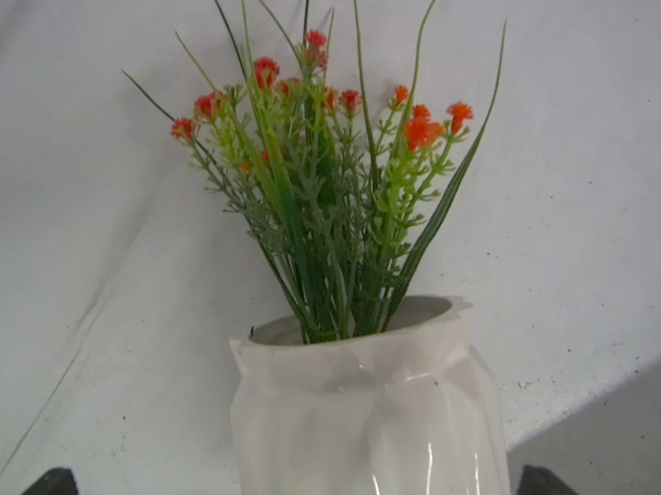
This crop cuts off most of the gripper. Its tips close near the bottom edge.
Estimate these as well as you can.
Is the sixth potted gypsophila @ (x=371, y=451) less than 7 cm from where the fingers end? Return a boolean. true
